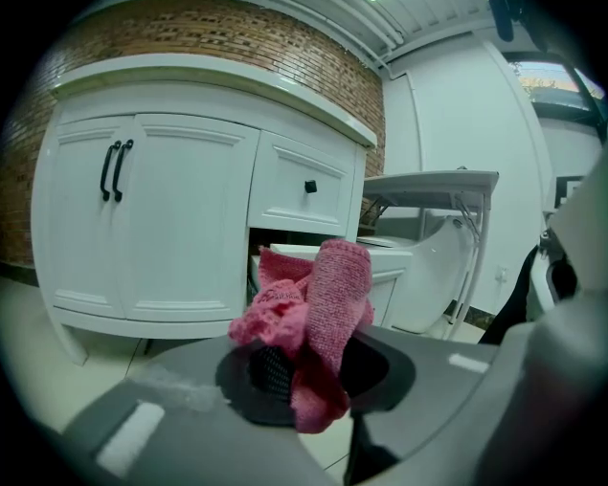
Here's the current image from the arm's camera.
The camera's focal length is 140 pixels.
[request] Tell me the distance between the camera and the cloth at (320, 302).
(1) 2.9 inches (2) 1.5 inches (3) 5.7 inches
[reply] 1
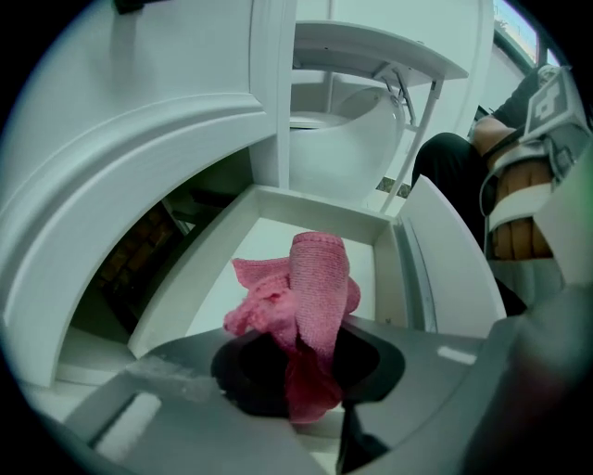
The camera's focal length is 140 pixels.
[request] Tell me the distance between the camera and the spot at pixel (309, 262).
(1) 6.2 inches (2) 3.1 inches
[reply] 2
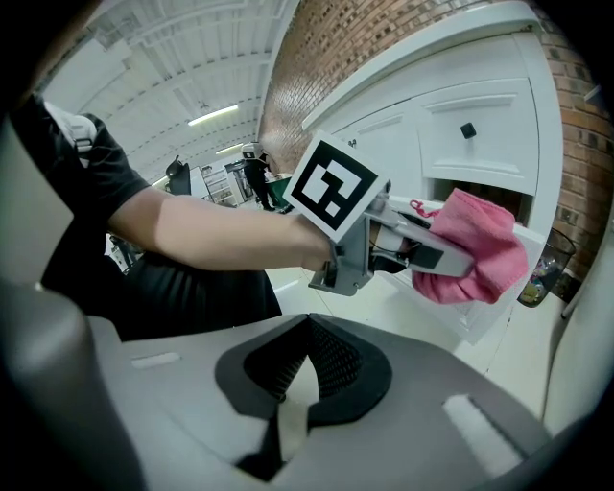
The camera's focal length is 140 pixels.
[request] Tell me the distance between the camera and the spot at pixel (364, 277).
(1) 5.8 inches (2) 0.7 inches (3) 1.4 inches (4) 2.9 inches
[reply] 1
